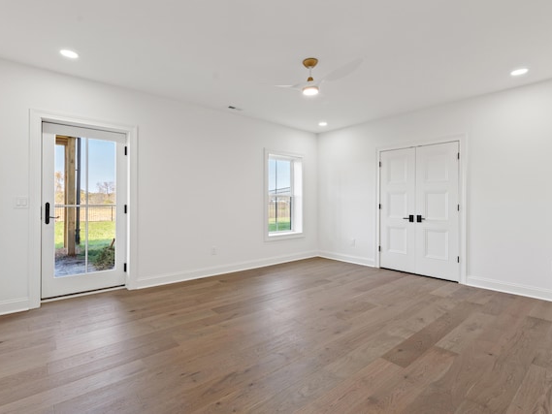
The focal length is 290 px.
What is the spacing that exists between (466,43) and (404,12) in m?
0.89

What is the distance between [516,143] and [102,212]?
5.43 metres

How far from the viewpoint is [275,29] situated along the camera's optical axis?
256cm

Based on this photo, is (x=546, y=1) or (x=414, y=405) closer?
(x=414, y=405)

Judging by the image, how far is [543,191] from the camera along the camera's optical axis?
3.61 m

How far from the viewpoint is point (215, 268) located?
471 cm

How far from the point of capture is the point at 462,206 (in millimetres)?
4244

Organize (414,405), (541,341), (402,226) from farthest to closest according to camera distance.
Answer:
(402,226) → (541,341) → (414,405)

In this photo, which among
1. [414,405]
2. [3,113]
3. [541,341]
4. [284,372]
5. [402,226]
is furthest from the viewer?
[402,226]

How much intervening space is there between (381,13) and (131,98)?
3.18m

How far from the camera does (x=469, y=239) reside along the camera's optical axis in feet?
13.8

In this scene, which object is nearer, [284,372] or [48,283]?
[284,372]

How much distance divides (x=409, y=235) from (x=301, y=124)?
276 centimetres

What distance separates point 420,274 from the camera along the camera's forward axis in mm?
4739

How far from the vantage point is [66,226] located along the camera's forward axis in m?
3.54

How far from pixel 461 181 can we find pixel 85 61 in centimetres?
500

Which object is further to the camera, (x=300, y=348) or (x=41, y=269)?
(x=41, y=269)

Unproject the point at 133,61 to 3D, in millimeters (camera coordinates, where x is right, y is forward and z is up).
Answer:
(-1533, 3146, 1564)

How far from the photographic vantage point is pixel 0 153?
305 cm

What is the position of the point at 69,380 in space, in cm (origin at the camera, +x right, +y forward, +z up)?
(-136, 192, -114)

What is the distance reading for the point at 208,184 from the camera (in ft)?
15.2

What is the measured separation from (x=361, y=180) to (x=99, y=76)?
437 cm

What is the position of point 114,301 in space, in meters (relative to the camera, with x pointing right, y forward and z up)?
(-1.90, 3.46, -1.11)
